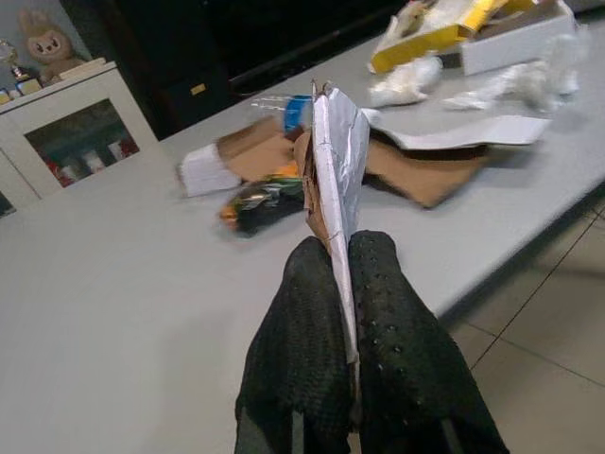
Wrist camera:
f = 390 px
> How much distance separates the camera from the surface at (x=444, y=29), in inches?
18.7 inches.
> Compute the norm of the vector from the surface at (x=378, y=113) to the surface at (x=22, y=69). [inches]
48.6 inches.
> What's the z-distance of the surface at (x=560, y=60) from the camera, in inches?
12.9 inches.
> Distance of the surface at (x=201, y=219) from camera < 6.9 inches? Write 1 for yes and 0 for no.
0
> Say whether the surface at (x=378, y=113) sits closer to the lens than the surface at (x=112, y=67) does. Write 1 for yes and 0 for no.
1
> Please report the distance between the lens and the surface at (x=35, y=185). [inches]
39.9 inches.
